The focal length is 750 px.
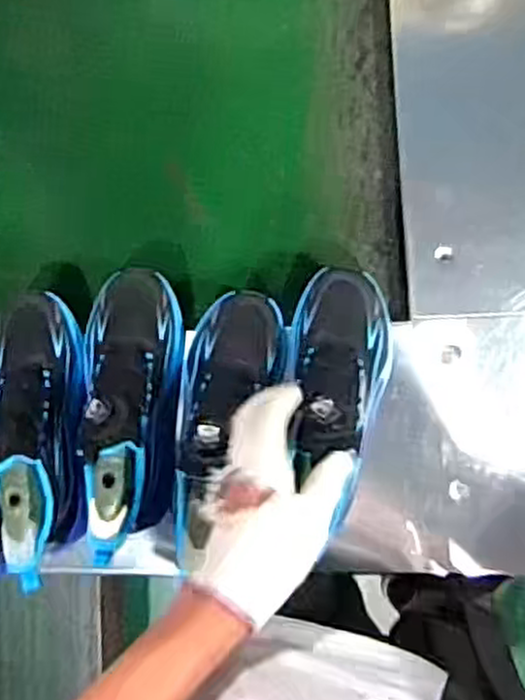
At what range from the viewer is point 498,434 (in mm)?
740

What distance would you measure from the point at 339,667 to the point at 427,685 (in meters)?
0.062

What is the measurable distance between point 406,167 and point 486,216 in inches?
3.55

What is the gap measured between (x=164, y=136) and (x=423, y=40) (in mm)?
290

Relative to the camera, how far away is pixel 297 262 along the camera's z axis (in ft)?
2.564

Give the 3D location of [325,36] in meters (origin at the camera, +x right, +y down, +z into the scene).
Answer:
(0.067, -0.329, 0.763)

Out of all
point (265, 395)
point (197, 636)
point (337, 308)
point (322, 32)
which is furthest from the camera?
point (322, 32)

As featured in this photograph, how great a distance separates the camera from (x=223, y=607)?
523mm

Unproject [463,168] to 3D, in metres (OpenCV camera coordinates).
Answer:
(0.195, -0.178, 0.730)

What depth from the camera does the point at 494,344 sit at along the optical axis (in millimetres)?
740

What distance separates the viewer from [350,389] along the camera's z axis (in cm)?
65.9

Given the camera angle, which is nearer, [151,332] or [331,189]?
[151,332]

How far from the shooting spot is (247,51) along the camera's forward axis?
784 mm

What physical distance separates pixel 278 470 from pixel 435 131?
390mm

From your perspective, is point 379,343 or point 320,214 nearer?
point 379,343

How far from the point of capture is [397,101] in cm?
74.4

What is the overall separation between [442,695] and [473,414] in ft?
0.894

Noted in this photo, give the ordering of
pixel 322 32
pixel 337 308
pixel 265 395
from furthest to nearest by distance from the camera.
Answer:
pixel 322 32, pixel 337 308, pixel 265 395

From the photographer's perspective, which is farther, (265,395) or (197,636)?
(265,395)

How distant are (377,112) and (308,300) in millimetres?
219

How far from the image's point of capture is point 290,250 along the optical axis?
0.783 m

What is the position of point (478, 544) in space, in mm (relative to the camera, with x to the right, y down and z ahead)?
(200, 179, 739)

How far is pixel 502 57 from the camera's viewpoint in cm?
72.7
